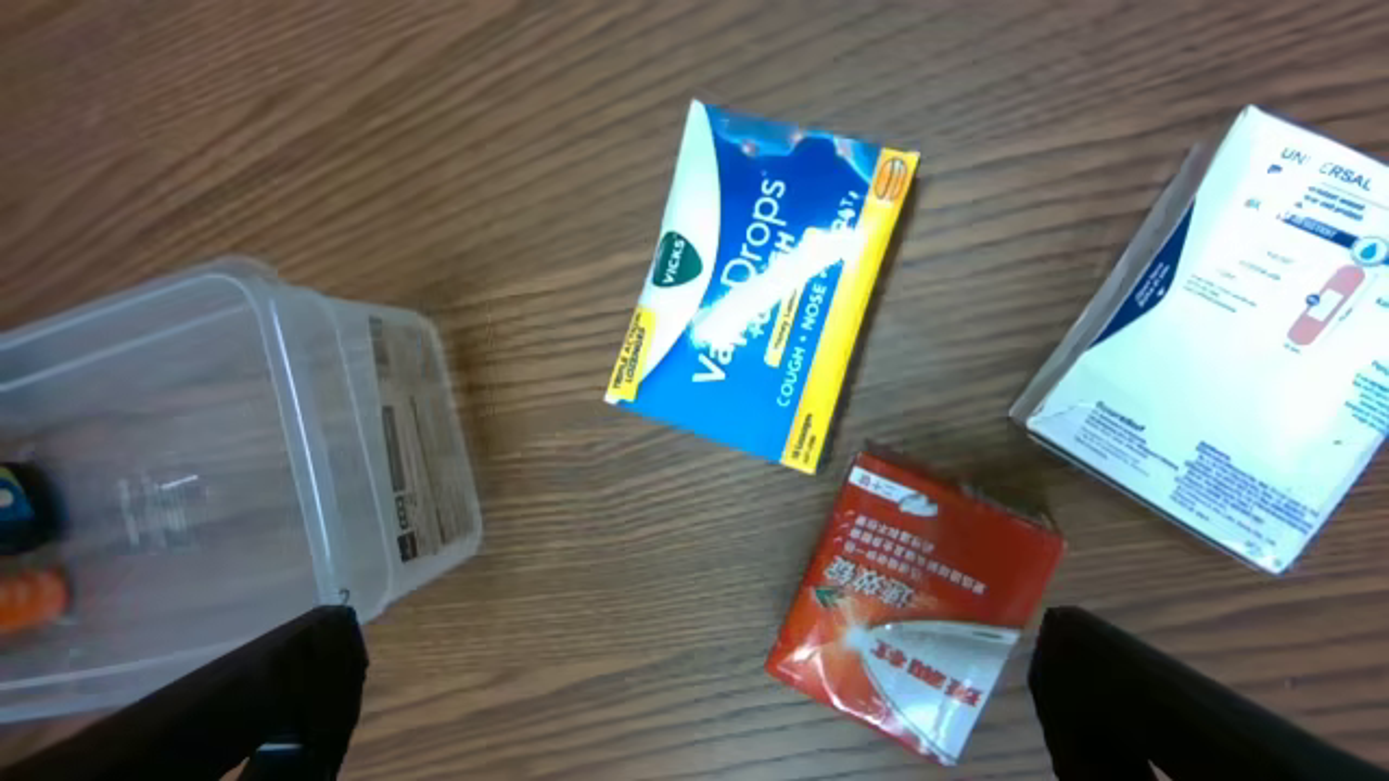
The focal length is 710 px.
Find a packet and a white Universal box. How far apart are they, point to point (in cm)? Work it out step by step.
Packet: pixel (934, 565), depth ≈ 23.0 cm
White Universal box: pixel (1207, 391), depth ≈ 20.1 cm
Offset in the image plane ≈ 9.0 cm
Depth offset = 23.0 − 20.1 = 2.9 cm
Straight-line distance = √(offset in the image plane² + depth offset²) = √(9.0² + 2.9²) = 9.5 cm
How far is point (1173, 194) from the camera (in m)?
0.221
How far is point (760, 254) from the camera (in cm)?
23.9
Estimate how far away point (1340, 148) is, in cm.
19.0
